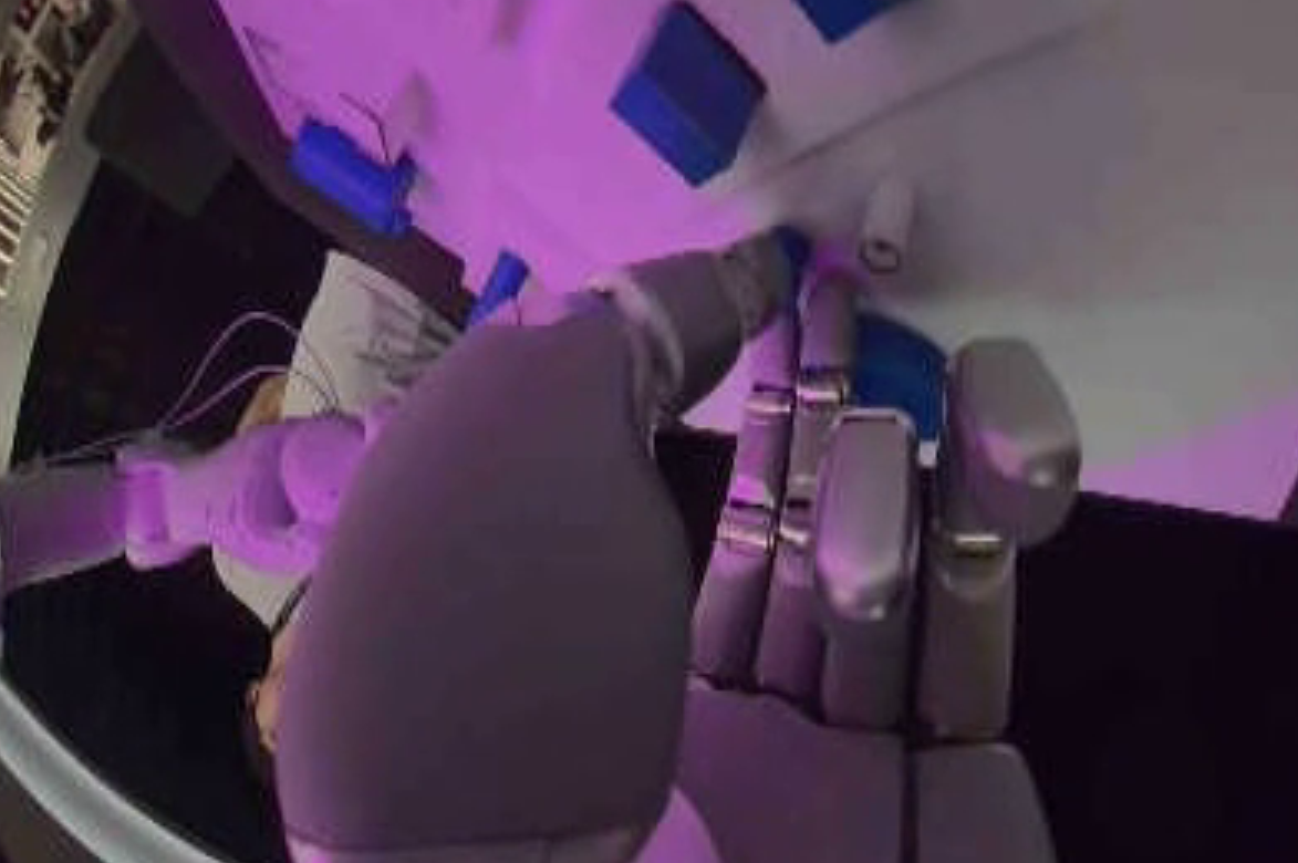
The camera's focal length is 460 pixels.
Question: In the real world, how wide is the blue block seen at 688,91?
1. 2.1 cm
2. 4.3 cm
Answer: 1. 2.1 cm

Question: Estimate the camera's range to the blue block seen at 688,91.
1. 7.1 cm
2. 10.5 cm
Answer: 1. 7.1 cm

